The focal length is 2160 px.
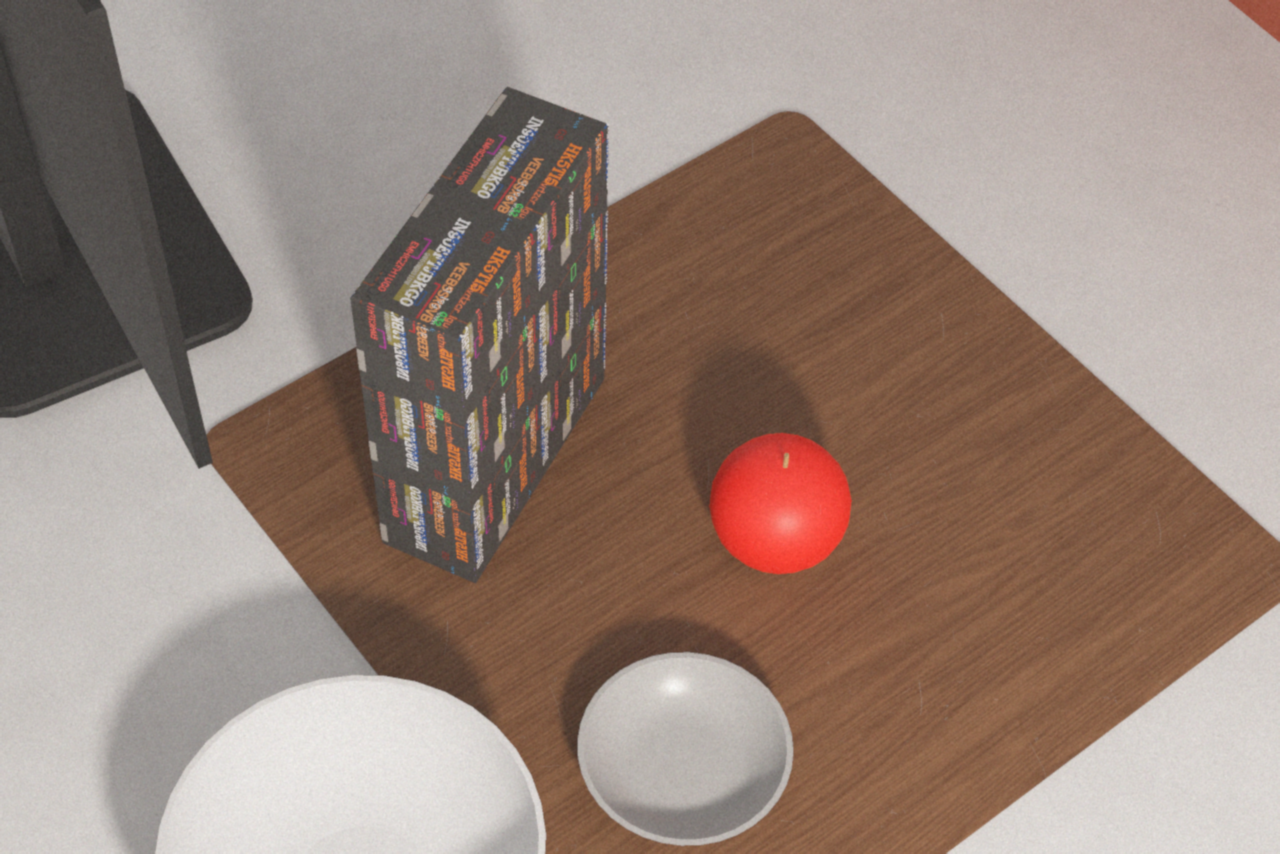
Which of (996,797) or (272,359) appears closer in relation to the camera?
(996,797)

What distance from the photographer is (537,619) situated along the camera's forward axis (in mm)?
1149

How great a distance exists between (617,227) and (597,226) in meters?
0.193

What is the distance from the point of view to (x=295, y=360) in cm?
125.0

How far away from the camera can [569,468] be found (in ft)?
3.960

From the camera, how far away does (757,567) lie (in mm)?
1144

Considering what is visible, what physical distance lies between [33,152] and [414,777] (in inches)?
16.21

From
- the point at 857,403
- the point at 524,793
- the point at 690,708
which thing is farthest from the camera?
the point at 857,403

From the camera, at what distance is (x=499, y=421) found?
3.583 feet

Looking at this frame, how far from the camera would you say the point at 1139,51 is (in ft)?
4.647

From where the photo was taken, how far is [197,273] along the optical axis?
1.274 m

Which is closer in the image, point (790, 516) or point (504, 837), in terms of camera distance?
point (504, 837)

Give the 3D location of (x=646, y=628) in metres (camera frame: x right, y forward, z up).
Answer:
(0.003, 1.147, -0.107)

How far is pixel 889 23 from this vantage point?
4.680ft

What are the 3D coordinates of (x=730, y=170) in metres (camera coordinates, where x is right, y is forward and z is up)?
(0.056, 1.343, 0.159)

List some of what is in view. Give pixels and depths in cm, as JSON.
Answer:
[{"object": "bowl", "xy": [685, 748], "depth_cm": 110.1}]

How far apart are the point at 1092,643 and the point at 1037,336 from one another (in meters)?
0.208

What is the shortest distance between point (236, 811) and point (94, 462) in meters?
0.248
